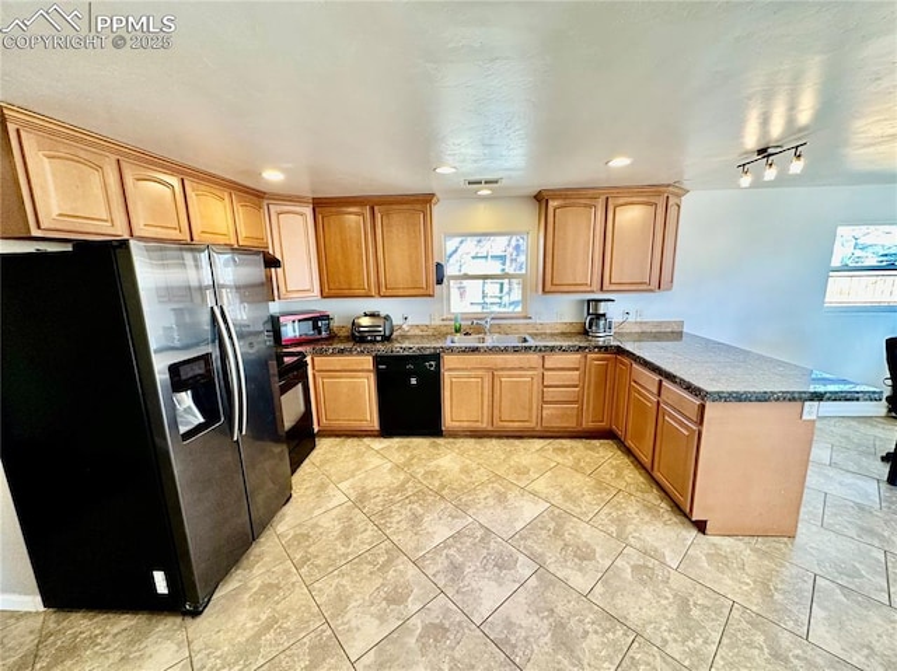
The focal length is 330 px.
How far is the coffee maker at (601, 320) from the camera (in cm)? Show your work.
Endpoints: (599, 298), (599, 337)
Real span: about 38.8 cm
Apparent span = 337 - 298 = 39 px
Depth = focal length * real span / apparent span = 330 * 38.8 / 39 = 328.3 cm
